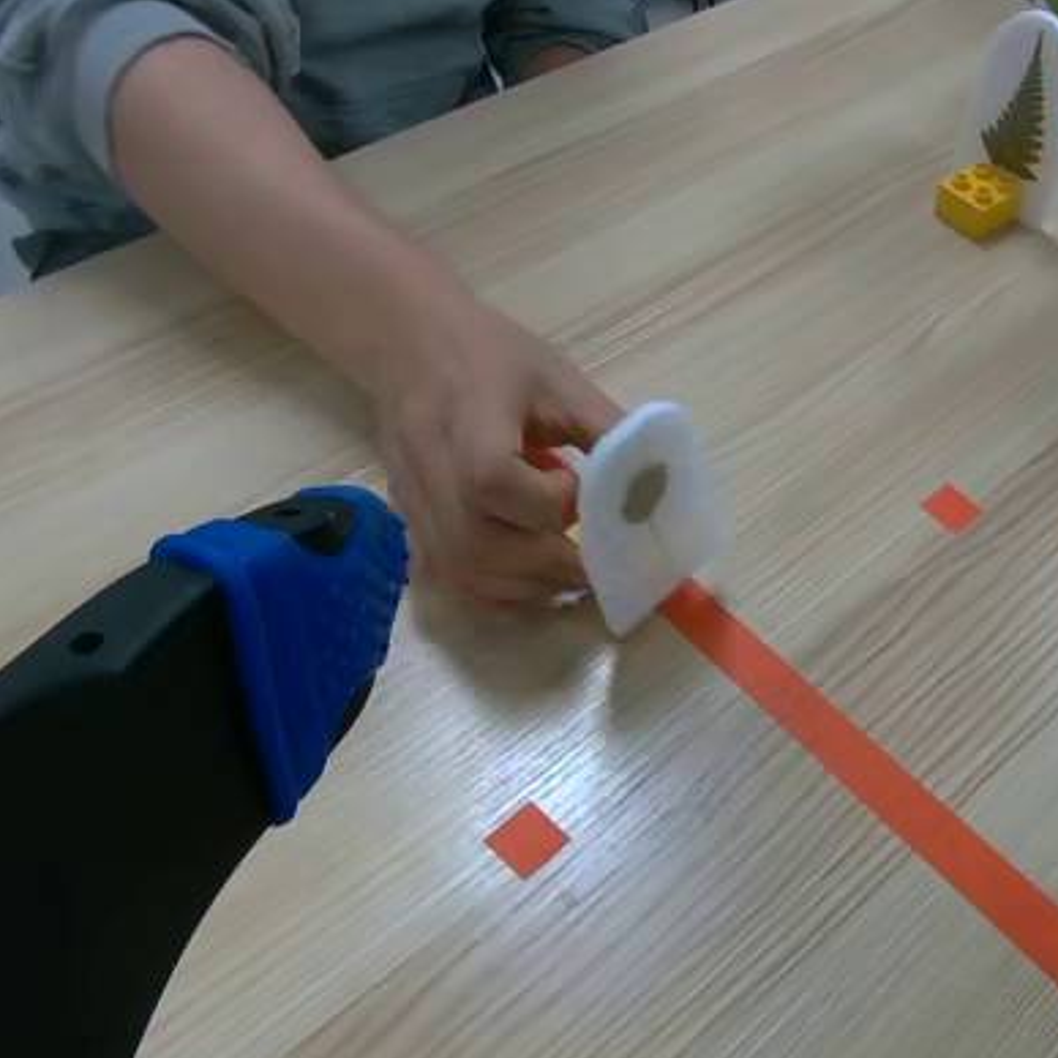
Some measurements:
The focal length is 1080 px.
The true width of the small yellow brick seen at column 980, row 197 is 4 cm.
The depth of the small yellow brick seen at column 980, row 197 is 56 cm.
